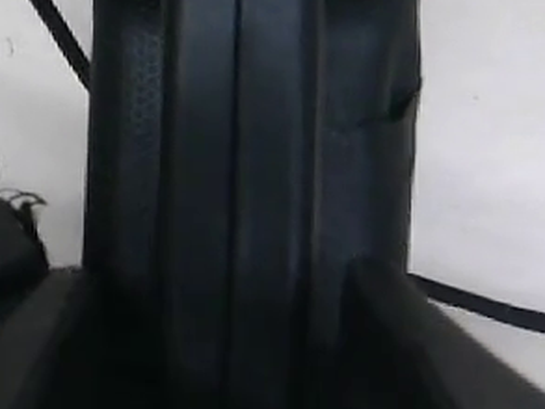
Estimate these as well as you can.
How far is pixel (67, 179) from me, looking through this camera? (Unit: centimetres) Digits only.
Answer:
33.6
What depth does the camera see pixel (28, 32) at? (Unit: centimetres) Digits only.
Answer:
33.4
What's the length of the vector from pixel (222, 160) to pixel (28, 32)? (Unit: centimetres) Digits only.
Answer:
24.9
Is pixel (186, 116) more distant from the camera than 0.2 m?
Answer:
No
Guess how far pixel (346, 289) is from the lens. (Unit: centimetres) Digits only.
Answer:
11.6
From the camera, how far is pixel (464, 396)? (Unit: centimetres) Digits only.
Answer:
8.5
